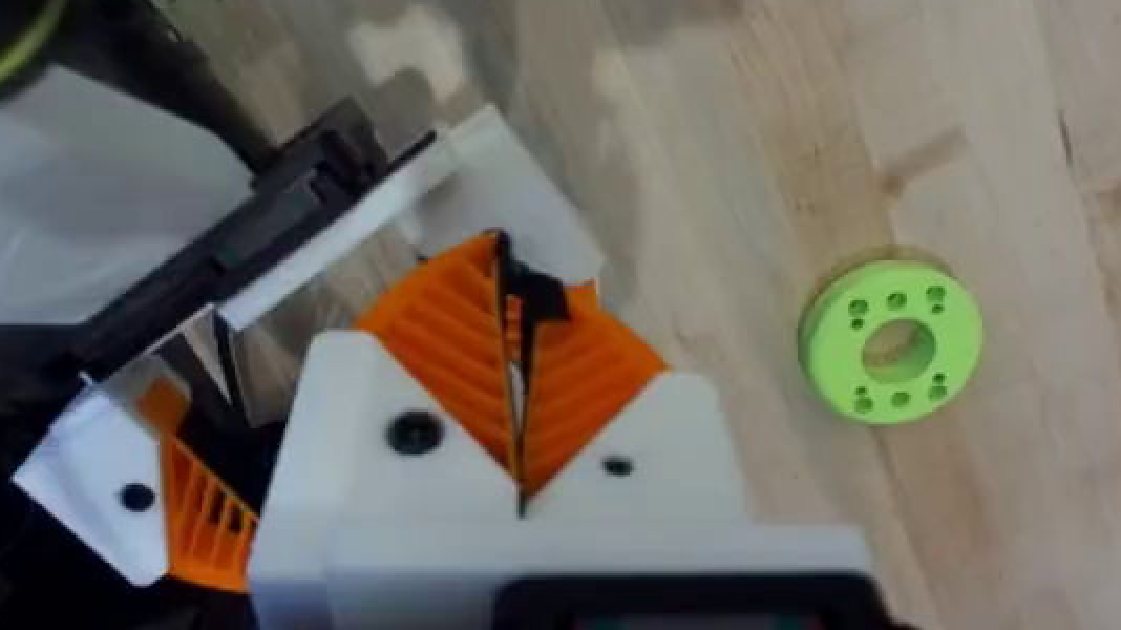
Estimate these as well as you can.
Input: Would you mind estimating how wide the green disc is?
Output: About 8.9 centimetres across.
